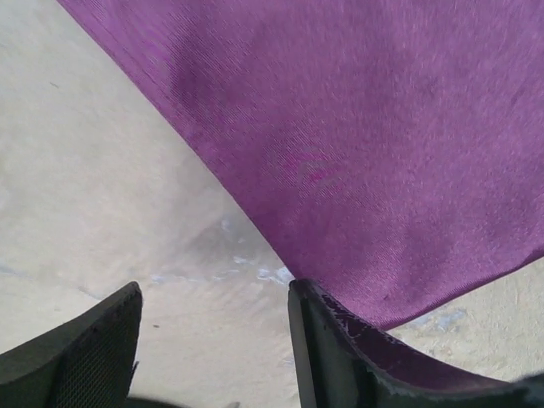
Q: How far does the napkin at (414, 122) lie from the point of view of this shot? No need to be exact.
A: ~0.14 m
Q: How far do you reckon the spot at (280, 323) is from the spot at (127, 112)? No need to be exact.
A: ~0.11 m
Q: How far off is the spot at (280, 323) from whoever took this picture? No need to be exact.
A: ~0.20 m
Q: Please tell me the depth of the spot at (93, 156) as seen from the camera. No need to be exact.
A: ~0.16 m
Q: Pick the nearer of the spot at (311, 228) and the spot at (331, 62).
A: the spot at (331, 62)
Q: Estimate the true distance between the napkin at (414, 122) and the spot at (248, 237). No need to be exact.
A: ~0.07 m
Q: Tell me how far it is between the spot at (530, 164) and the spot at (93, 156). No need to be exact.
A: ~0.15 m
